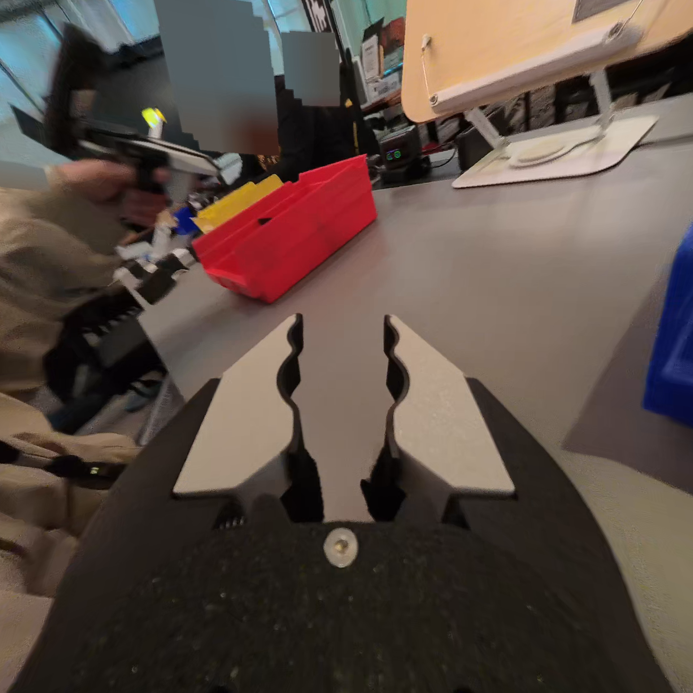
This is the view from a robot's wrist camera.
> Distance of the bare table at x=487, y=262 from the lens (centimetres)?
31.4 cm
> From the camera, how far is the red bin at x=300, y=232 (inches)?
17.5 in
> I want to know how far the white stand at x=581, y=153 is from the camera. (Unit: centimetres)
39.8 cm
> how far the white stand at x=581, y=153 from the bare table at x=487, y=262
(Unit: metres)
0.257 m
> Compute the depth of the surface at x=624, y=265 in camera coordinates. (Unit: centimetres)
23.9 cm
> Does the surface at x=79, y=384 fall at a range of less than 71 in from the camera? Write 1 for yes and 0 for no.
1
